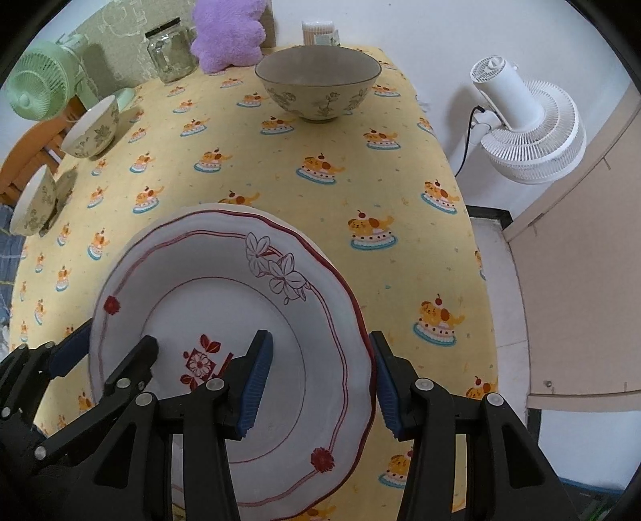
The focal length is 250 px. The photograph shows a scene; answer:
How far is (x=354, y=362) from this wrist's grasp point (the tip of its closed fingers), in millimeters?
33

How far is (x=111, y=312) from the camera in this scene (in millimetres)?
118

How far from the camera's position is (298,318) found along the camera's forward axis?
0.119 metres

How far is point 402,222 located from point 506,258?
114.4 centimetres

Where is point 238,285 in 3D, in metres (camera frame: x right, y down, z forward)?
(-0.045, 0.006, 0.133)

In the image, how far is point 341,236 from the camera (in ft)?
0.617

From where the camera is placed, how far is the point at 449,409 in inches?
2.44

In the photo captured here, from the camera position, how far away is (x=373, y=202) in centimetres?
19.9

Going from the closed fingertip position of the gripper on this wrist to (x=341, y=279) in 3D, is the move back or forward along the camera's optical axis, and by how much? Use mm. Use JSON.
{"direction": "back", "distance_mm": 21}

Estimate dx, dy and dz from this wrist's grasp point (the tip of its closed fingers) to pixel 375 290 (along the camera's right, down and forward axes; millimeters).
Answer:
(40, -25, 45)

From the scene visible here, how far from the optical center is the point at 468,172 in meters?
0.735

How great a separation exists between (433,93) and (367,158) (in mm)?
471

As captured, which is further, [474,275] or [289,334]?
[474,275]

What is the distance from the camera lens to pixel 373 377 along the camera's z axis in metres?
0.095

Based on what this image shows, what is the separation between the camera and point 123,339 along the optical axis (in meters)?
0.123

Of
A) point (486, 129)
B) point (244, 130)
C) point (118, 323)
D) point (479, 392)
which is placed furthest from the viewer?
point (486, 129)

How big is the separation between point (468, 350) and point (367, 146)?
0.209 m

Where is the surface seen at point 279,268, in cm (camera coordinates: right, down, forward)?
(-1.9, -0.3, 11.8)

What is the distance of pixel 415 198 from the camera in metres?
0.201

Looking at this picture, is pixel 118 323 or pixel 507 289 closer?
pixel 118 323

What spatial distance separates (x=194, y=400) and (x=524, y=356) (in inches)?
50.67

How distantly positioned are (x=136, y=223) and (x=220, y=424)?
0.230m

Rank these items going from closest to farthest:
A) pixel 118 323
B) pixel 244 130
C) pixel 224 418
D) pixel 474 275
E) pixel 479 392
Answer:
1. pixel 224 418
2. pixel 118 323
3. pixel 479 392
4. pixel 474 275
5. pixel 244 130

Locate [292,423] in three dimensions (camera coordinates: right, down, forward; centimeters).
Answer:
(-1.4, 7.9, 11.4)

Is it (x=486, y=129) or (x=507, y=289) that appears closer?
(x=486, y=129)

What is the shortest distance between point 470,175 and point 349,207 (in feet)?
2.763

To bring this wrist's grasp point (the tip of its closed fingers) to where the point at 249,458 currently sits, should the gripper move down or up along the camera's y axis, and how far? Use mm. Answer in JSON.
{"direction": "down", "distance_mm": 66}
